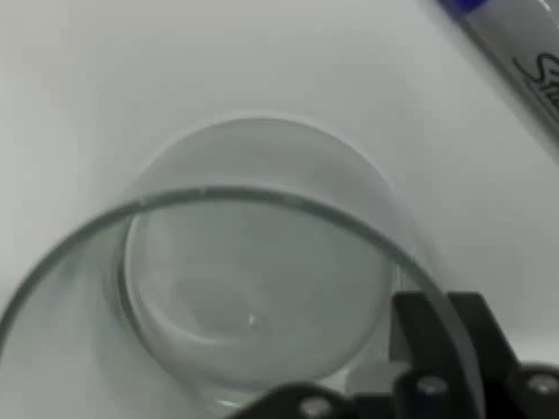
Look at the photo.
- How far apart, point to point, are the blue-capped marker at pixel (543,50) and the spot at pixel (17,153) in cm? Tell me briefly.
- Straight line: 13.2 centimeters.
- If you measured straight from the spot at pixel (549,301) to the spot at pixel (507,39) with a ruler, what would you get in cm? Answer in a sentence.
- My estimate is 7.0 centimeters.
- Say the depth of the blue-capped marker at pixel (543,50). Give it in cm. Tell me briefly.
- Somewhere near 19.4 centimeters.
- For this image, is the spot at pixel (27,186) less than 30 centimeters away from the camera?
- Yep.
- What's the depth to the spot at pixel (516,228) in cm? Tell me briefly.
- Somewhere near 21.6 centimeters.
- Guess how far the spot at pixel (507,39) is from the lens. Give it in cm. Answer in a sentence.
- That's 19.6 centimeters.
